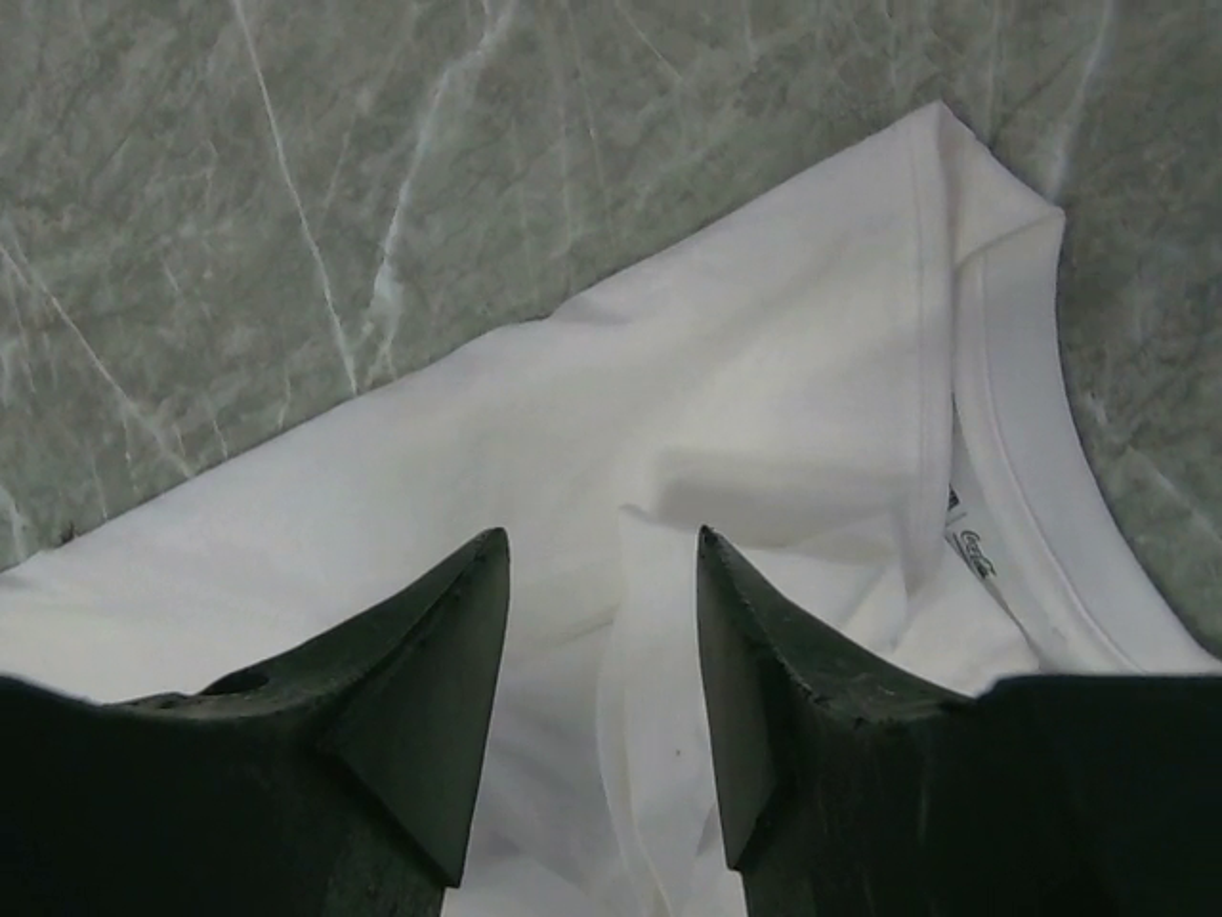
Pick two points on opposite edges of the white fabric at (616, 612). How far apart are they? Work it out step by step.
Physical span ≈ 18.6 cm
Endpoints: (480, 341), (713, 803)
Span in pixels = √((713 − 480)² + (803 − 341)²) = 517 px
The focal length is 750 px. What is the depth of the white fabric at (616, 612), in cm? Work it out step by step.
Depth = focal length × physical span / span in pixels = 750 × 18.6 / 517 = 27.0 cm
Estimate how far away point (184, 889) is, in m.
0.049
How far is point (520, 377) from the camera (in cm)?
25.5
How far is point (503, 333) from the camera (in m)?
0.257
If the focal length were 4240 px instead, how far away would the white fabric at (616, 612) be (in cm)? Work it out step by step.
Depth = focal length × physical span / span in pixels = 4240 × 18.6 / 517 = 152.5 cm
